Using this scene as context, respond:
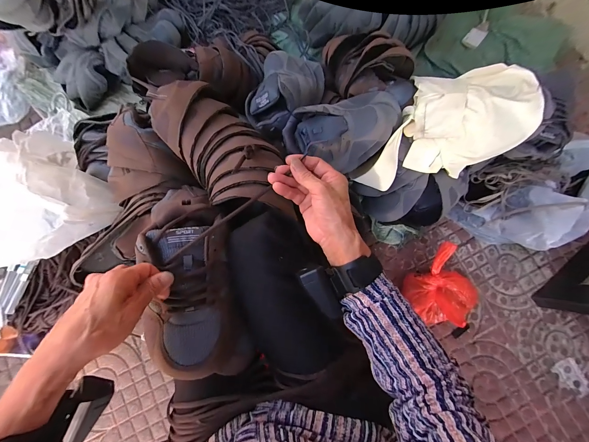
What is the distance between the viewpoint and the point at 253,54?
727 mm

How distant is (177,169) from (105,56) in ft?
2.332

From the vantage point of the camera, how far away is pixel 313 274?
296 mm

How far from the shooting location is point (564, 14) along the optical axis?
863 millimetres

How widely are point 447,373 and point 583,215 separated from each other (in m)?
0.650

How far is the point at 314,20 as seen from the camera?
32.98 inches

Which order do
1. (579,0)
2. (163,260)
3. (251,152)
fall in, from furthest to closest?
(579,0) > (251,152) > (163,260)

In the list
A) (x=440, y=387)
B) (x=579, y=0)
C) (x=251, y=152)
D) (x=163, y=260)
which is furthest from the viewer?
(x=579, y=0)

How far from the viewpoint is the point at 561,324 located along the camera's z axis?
0.769 m

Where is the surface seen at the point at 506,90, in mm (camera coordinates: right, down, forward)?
(457, -281, 535)

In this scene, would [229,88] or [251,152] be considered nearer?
[251,152]

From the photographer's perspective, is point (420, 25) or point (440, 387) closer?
point (440, 387)

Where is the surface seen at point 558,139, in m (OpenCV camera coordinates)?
(0.636, -0.198, 0.598)

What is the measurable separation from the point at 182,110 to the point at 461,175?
27.29 inches

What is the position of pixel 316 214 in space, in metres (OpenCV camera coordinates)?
(0.027, -0.008, 0.296)

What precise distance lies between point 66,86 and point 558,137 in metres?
1.484

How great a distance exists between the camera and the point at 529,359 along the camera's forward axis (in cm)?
74.1

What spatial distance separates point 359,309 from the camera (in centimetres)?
29.0

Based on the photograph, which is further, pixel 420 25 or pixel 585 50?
pixel 585 50

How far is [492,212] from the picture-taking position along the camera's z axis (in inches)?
27.91

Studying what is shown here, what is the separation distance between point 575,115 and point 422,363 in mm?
1171

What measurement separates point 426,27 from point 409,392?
104.2 centimetres

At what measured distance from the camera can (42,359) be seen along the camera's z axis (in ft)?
0.653
